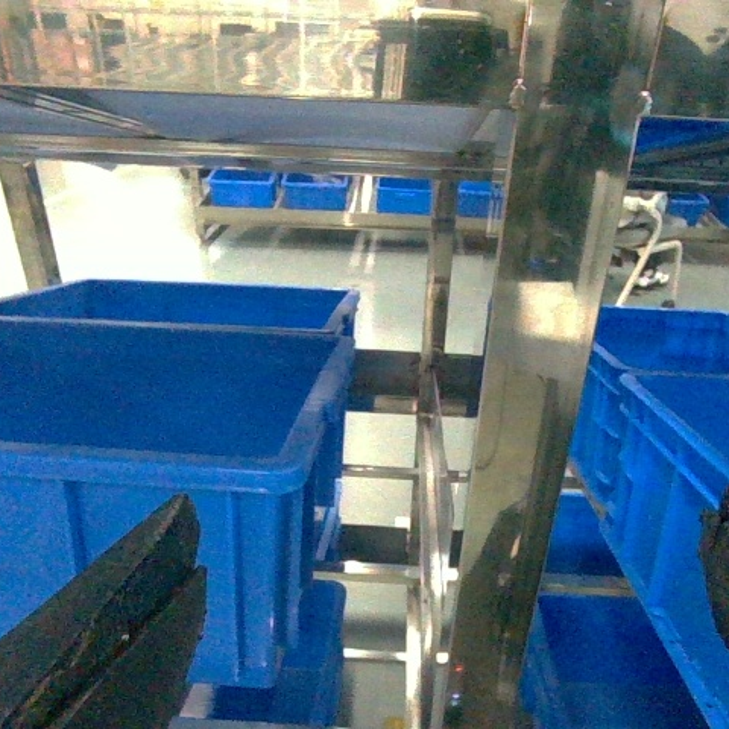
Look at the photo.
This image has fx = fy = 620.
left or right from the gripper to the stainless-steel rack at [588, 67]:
right
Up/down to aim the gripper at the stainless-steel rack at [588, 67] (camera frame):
up
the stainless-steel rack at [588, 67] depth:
6.6 in
